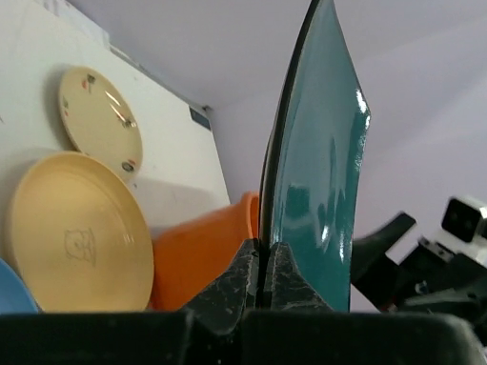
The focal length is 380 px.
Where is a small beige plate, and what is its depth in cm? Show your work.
Position in the image: (99, 117)
Edges: (71, 66), (129, 182)
Apparent span = sqrt((129 - 71)^2 + (182 - 66)^2) = 130 px
Physical span ≈ 15.8 cm
Depth = focal length * physical span / apparent span = 380 * 15.8 / 130 = 46.2 cm
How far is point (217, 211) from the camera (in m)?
0.488
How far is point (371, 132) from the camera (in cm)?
91.4
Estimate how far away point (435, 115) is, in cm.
88.2
